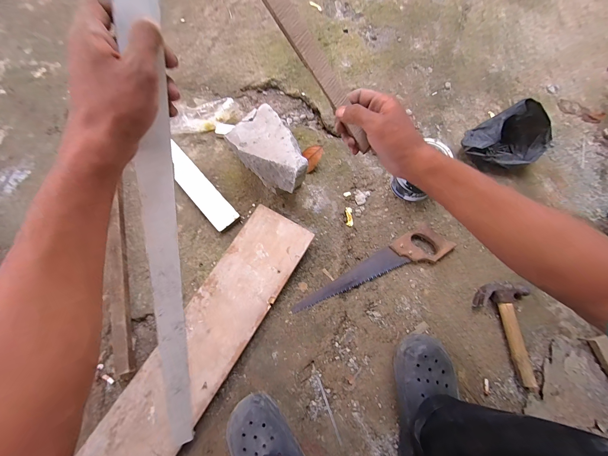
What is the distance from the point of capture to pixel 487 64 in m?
0.87

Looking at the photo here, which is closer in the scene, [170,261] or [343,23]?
[170,261]

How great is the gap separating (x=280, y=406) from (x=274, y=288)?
246mm

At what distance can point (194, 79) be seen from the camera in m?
0.85

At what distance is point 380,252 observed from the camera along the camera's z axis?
0.65 m

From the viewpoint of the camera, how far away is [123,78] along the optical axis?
0.19 metres

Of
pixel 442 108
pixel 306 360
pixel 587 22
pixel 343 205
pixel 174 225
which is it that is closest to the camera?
pixel 174 225

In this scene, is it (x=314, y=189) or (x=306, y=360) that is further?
(x=314, y=189)

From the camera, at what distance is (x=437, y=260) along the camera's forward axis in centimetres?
65.1

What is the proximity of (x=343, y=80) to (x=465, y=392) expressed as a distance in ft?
3.06

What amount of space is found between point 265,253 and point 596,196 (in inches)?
37.00

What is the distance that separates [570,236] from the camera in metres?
0.25

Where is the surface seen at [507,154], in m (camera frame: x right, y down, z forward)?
(0.600, -0.216, 0.758)

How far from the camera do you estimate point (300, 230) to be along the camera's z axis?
0.63 meters

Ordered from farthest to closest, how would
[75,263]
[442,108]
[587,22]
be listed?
[587,22]
[442,108]
[75,263]

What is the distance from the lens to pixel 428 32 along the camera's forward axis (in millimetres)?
923

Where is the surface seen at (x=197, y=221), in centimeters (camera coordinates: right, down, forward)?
(-28.5, -1.7, 69.2)

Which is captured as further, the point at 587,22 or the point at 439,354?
the point at 587,22

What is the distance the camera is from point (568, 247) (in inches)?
10.08

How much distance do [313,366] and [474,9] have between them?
4.352 ft

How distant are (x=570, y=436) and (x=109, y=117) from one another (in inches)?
20.15

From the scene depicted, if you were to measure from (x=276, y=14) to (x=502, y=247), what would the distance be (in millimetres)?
352

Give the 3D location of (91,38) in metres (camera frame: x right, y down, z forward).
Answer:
(-0.158, -0.141, 0.191)
